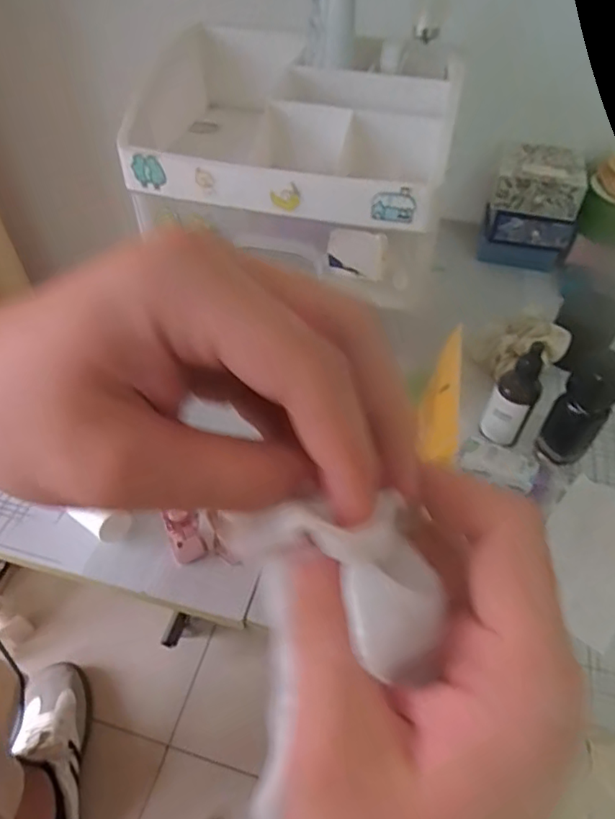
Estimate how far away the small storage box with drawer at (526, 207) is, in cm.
69.5
